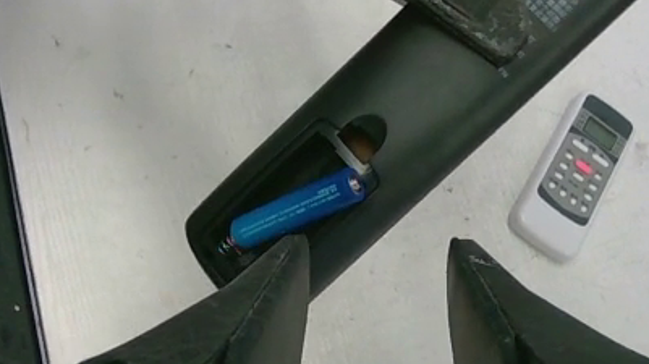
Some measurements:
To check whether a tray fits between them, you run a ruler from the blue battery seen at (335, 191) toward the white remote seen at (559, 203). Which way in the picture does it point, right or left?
right
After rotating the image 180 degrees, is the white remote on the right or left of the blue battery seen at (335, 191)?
left
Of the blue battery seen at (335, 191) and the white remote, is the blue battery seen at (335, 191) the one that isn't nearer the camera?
no
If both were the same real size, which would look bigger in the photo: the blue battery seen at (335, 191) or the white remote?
the blue battery
